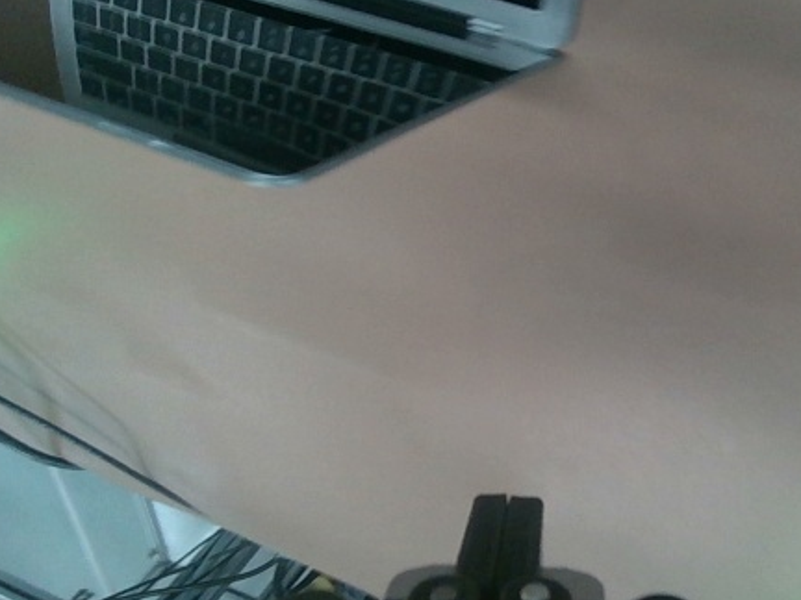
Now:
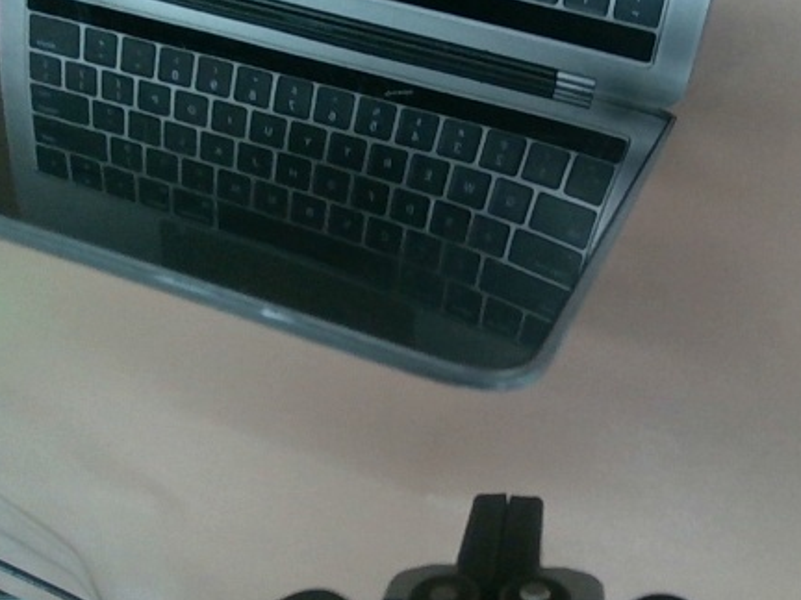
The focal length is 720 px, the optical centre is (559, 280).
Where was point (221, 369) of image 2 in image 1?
[231, 267]
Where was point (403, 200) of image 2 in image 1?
[351, 119]
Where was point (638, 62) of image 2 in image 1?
[530, 9]
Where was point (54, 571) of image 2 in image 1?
[107, 444]
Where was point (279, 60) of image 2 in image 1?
[260, 7]
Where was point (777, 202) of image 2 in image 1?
[652, 128]
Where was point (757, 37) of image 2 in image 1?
out of view
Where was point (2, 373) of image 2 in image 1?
[61, 269]
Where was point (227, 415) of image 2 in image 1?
[237, 307]
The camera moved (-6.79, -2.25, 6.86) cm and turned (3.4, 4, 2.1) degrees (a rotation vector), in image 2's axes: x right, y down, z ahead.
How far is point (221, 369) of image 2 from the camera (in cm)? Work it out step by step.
Match in image 1: (231, 267)
Lens distortion: small
With the camera's turn undone = (231, 267) rotated by (-3.4, -4, -2.1) degrees = (168, 323)
Shift in x = 168 - 221 = -53 px
Pixels from centre = 168 - 559 = -391 px
Depth = (focal length · move right - pixels from centre · move ahead) / shift = (720 · (-6.79) - (-391) · 6.86) / (-53) = (-4888.8 - (-2682.26)) / (-53) = -2206.54 / (-53) = 41.6 cm
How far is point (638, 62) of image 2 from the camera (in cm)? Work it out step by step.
Match in image 1: (530, 9)
Lens distortion: small
With the camera's turn undone = (530, 9) rotated by (-3.4, -4, -2.1) degrees = (472, 58)
Shift in x = 472 - 638 = -166 px
Pixels from centre = 472 - 559 = -87 px
Depth = (focal length · move right - pixels from centre · move ahead) / shift = (720 · (-6.79) - (-87) · 6.86) / (-166) = (-4888.8 - (-596.82)) / (-166) = -4291.98 / (-166) = 25.9 cm
